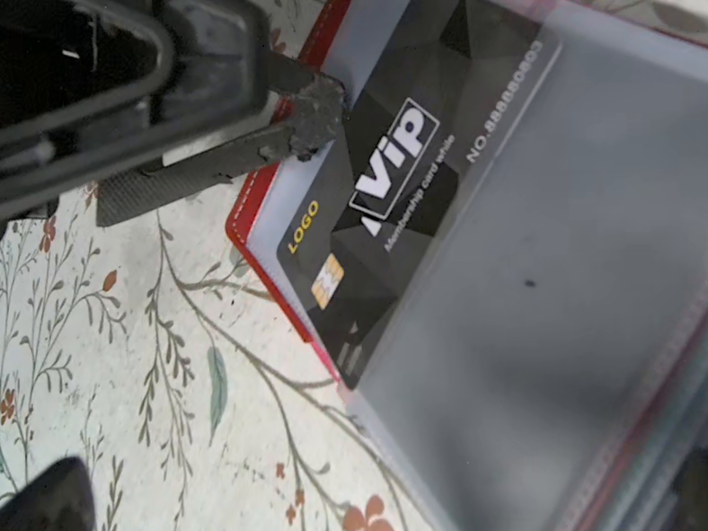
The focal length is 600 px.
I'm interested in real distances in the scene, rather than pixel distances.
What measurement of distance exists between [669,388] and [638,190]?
0.028 m

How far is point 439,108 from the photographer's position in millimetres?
128

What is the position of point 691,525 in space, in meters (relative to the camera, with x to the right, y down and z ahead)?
(0.053, 0.037, 0.099)

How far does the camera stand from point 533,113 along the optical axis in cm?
10.8

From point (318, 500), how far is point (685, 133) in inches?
4.74

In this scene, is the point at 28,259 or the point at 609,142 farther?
the point at 28,259

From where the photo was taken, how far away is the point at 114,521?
22.9 cm

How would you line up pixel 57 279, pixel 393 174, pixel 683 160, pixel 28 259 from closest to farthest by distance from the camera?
1. pixel 683 160
2. pixel 393 174
3. pixel 57 279
4. pixel 28 259

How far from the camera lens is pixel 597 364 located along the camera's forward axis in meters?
0.095

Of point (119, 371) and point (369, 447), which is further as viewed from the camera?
point (119, 371)

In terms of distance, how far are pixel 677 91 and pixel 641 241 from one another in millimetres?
23

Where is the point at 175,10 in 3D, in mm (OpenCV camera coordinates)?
(-28, -37, 91)

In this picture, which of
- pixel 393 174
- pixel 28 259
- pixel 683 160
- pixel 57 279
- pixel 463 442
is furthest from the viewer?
pixel 28 259

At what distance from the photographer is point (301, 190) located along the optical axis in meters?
0.163

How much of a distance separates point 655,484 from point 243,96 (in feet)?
0.269

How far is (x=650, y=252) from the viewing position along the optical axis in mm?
90

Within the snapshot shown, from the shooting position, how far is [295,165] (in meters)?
0.168

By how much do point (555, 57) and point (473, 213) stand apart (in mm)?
32

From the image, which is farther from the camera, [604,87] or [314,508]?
[314,508]

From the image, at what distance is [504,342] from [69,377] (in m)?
0.222

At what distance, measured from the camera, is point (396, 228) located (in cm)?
13.2

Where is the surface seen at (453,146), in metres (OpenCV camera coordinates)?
(0.021, -0.024, 0.123)

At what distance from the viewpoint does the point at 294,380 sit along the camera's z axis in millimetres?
177
